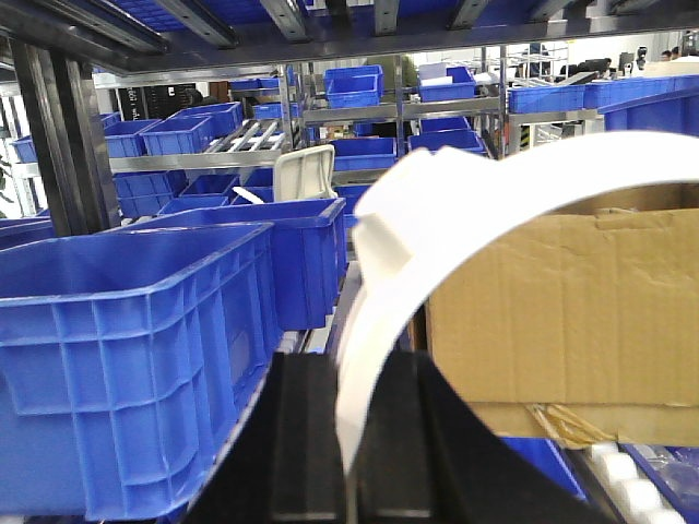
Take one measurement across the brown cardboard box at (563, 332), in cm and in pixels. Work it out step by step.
Actual span: about 19.0 cm
Edge pixels: (562, 215), (564, 441)
Apparent span = sqrt((564 - 562)^2 + (441 - 215)^2) = 226 px
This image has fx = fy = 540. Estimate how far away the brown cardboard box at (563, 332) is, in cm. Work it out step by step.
Distance = focal length * actual span / apparent span = 540 * 19.0 / 226 = 45.4 cm
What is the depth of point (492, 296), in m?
0.445
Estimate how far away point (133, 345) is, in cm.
37.7
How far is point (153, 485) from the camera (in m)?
0.397
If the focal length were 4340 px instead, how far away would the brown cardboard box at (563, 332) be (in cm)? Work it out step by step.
Distance = focal length * actual span / apparent span = 4340 * 19.0 / 226 = 364.9 cm
